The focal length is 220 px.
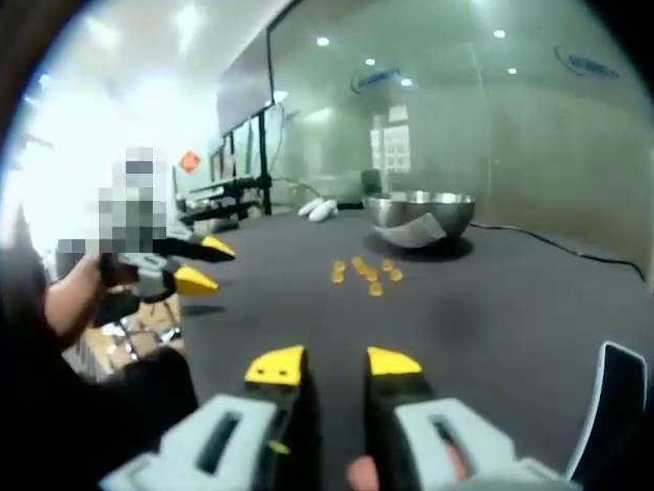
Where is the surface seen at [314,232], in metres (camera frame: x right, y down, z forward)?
(-0.030, -0.031, 0.525)

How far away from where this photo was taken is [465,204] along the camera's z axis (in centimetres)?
25.5

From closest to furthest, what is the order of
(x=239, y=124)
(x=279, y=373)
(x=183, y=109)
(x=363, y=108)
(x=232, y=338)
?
(x=279, y=373) → (x=232, y=338) → (x=363, y=108) → (x=239, y=124) → (x=183, y=109)

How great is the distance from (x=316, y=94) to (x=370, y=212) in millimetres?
917

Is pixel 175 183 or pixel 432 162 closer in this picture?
pixel 432 162

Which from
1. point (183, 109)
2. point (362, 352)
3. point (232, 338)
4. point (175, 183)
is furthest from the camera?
point (175, 183)

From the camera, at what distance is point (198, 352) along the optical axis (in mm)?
154

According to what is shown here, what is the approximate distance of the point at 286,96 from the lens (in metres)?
1.099

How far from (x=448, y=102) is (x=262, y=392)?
0.755 meters

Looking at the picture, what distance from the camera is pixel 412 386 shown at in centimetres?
6.4

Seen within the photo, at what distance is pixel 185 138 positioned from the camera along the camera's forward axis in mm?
2519

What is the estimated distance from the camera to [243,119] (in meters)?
0.807

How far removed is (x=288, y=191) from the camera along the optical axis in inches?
53.75

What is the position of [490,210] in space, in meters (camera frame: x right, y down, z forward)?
(0.470, -0.103, 0.498)

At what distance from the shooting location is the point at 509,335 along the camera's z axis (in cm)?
12.8

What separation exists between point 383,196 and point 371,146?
479mm

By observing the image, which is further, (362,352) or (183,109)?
(183,109)

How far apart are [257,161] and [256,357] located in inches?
41.79

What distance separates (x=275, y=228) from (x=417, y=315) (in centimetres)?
50.0

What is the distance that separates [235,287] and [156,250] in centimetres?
12.8

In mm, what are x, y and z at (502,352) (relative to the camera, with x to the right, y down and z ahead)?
(138, 84, 115)

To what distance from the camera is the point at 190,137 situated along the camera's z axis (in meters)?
2.550

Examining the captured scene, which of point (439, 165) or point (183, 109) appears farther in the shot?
point (183, 109)
